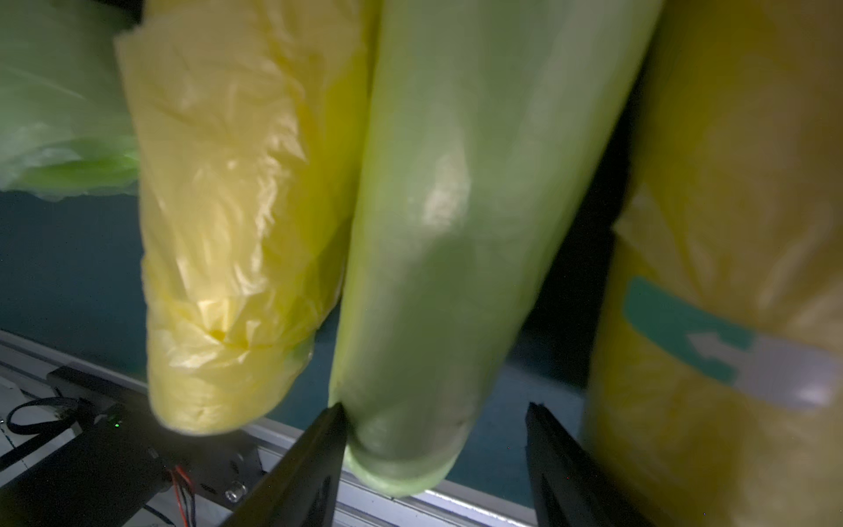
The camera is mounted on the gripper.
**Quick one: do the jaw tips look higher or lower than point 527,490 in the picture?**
higher

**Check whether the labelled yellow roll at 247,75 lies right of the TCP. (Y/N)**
N

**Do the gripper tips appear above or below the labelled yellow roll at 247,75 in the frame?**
below

